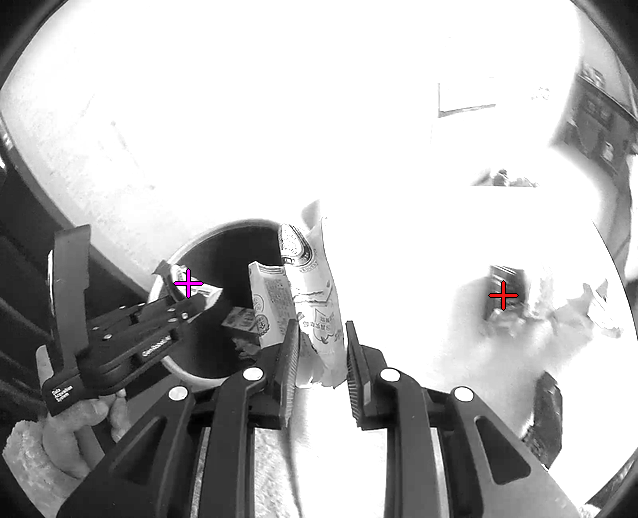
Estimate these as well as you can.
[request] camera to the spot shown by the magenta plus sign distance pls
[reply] Around 218 mm.
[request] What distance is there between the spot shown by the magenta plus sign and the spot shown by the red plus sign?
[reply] Around 329 mm.
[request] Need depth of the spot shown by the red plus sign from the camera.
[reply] Around 209 mm.
